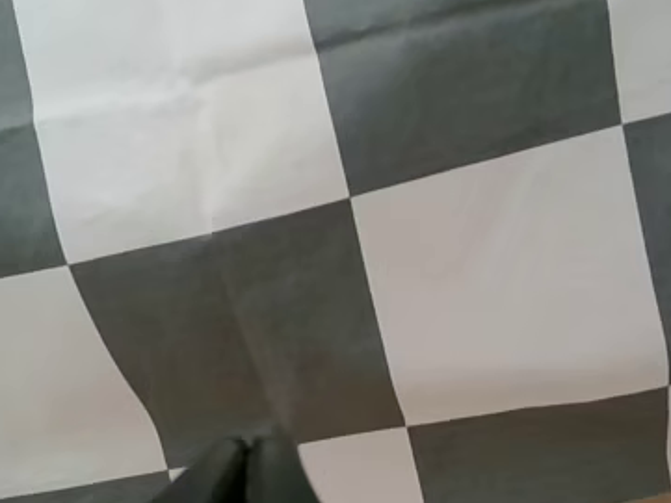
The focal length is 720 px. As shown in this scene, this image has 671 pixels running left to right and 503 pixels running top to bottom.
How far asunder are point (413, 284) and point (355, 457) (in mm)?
124

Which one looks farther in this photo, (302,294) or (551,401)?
(551,401)

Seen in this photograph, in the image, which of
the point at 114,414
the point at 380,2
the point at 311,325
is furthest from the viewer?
the point at 114,414

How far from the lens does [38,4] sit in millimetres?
390

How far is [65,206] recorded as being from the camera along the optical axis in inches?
15.19

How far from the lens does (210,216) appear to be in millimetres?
385

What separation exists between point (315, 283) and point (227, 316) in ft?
0.174

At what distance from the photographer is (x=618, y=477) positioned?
17.74 inches

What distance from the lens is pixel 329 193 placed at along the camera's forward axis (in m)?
0.384

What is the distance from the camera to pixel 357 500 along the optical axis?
454 mm

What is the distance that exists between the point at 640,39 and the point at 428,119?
0.402 feet

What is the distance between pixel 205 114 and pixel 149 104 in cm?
3.1

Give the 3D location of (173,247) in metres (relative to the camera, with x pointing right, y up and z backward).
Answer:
(-0.087, 0.002, -0.389)

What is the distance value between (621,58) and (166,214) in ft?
0.848

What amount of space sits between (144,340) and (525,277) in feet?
0.721

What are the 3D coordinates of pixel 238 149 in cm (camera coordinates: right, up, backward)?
(-5.1, 5.4, -38.2)

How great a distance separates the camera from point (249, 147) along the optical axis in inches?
15.01

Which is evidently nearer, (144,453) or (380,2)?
(380,2)

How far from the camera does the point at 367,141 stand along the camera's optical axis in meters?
0.381

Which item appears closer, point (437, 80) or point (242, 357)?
point (437, 80)

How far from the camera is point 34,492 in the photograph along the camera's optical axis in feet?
1.499

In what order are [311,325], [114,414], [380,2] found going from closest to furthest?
[380,2], [311,325], [114,414]

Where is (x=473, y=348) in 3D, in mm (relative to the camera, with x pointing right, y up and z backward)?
(79, -56, -416)
